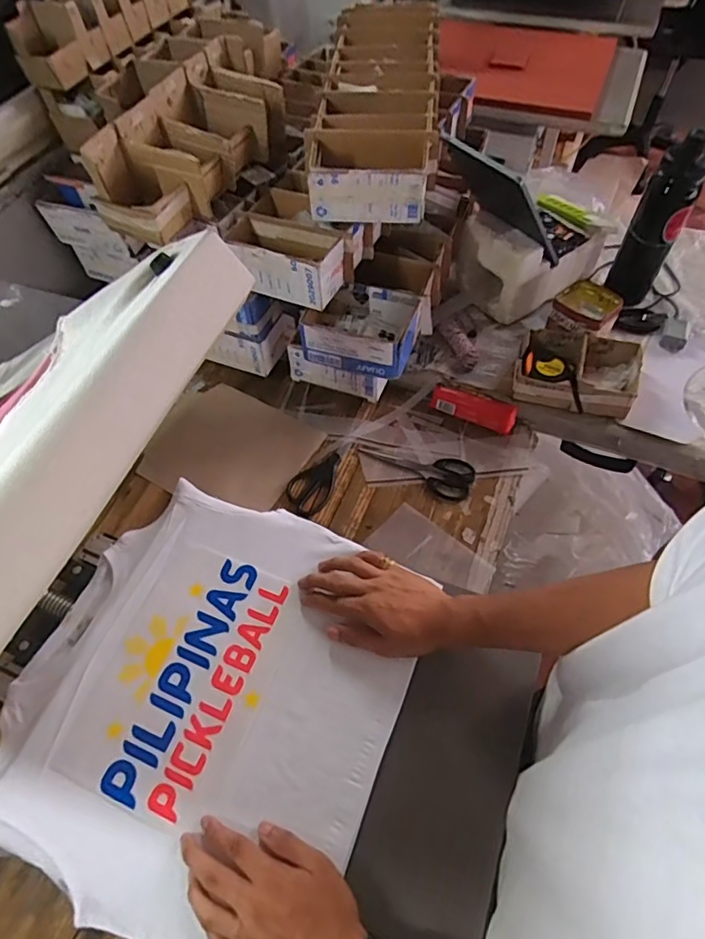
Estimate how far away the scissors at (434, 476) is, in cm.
83.5
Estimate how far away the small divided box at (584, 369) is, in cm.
84.9
